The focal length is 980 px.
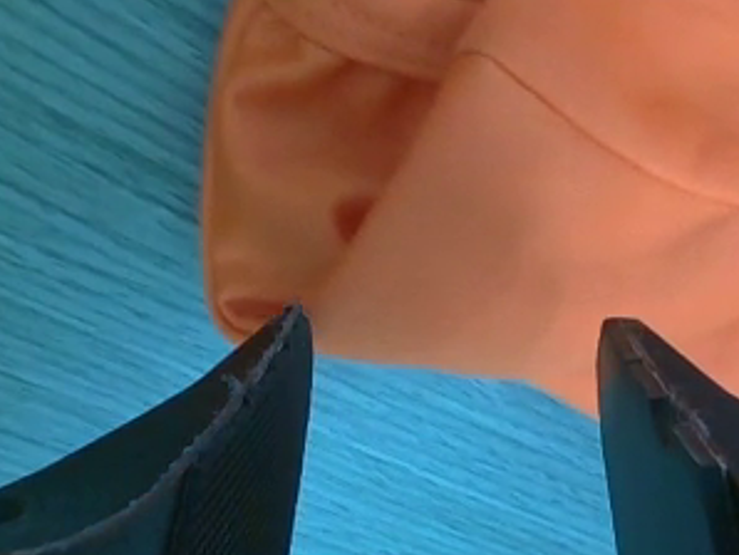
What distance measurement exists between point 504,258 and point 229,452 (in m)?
0.095

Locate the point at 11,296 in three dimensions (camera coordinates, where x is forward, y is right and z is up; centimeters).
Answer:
(17.7, -6.2, -0.3)

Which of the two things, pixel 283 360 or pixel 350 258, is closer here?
pixel 283 360

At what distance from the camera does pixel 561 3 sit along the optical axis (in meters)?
0.174

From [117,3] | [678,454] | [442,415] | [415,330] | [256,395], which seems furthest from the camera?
[442,415]

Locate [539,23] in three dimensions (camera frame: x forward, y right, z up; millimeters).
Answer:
(173, 31, 46)

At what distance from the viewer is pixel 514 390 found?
210 mm

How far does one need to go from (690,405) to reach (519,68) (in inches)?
3.39

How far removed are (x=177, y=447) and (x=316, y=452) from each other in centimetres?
10.8

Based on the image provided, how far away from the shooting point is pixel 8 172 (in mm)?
169

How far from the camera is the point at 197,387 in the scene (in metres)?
0.118

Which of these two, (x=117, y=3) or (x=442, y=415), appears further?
(x=442, y=415)

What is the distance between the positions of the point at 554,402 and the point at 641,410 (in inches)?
4.08

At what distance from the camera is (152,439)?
101mm

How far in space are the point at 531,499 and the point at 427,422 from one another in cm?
3.5

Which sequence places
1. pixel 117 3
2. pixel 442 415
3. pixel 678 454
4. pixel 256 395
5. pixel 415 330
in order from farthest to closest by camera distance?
pixel 442 415, pixel 415 330, pixel 117 3, pixel 256 395, pixel 678 454

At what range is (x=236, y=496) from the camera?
102 mm

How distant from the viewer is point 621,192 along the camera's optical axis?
0.610 ft

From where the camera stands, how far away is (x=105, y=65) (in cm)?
16.6

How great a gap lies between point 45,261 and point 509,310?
85mm

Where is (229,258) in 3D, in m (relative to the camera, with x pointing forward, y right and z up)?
(0.180, -0.025, 0.004)

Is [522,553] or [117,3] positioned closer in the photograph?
[117,3]

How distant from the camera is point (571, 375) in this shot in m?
0.205
